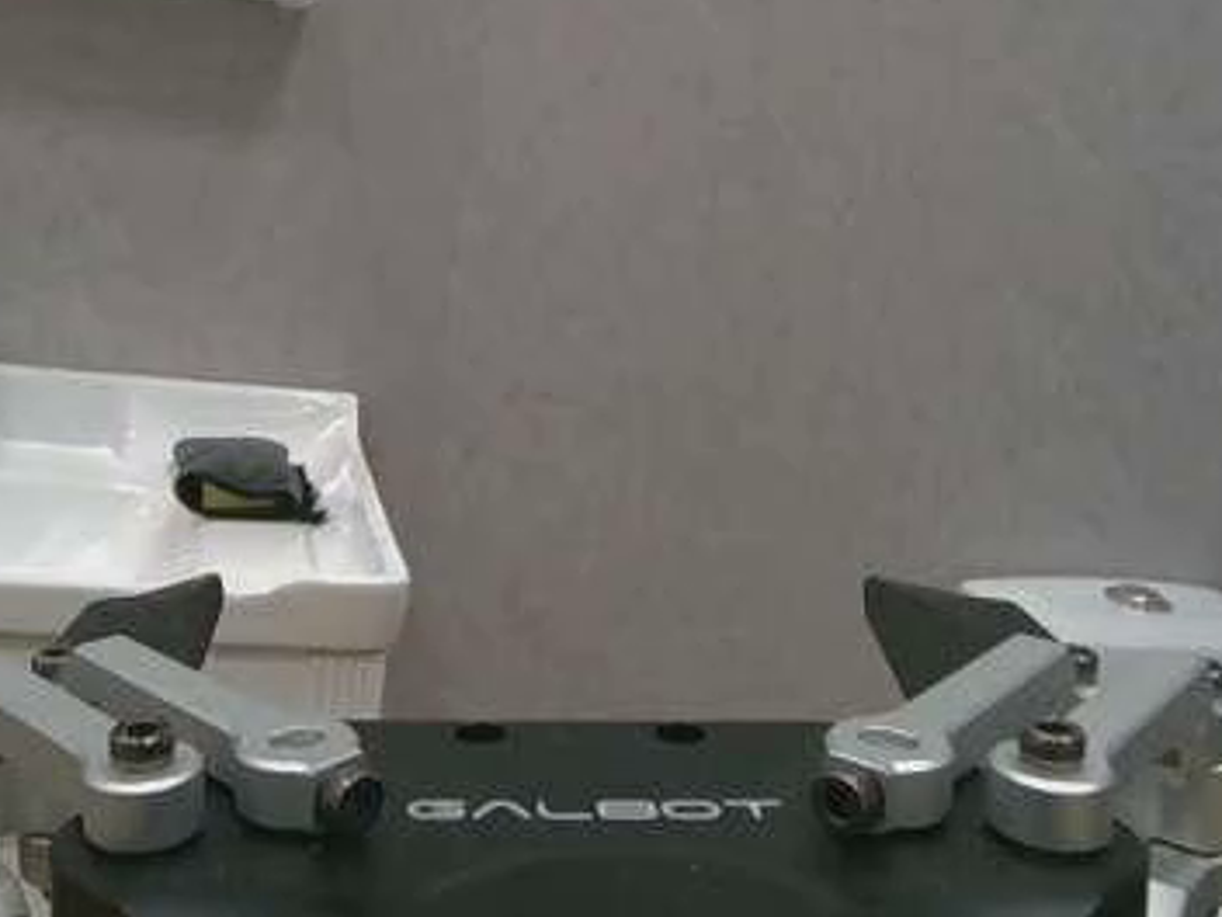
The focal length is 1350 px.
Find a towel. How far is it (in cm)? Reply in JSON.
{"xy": [241, 477], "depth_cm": 110.0}
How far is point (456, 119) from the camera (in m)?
1.288
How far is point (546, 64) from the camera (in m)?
1.293
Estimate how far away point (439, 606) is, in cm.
135.7
